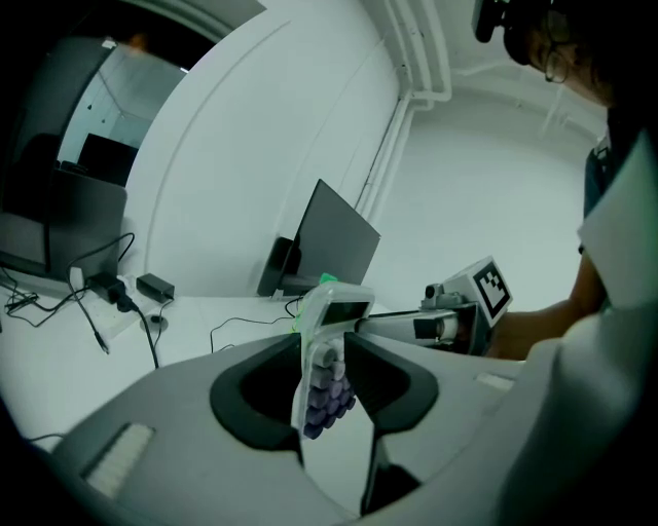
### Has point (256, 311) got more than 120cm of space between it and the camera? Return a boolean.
false

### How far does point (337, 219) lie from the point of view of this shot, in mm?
559mm, roughly.

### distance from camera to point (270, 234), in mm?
The depth is 615mm.

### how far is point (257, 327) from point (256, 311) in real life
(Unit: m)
Roughly 0.080m.

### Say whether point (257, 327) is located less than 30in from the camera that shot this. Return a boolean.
true

